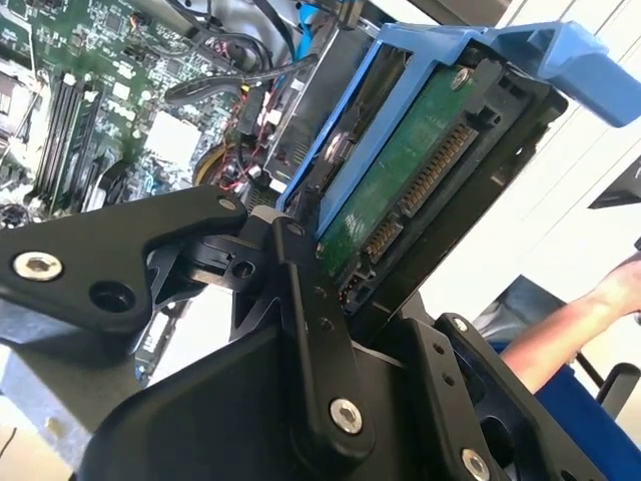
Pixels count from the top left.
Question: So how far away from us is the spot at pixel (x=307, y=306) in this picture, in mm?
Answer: approximately 87 mm

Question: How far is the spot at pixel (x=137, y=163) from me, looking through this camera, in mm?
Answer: approximately 425 mm

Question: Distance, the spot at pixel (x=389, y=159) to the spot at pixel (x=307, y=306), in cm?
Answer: approximately 5.4 cm

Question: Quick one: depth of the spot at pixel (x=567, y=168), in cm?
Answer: approximately 46.3 cm

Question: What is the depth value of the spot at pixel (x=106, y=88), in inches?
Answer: approximately 15.2 in

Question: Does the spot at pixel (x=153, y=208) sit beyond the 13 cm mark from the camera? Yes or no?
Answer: no

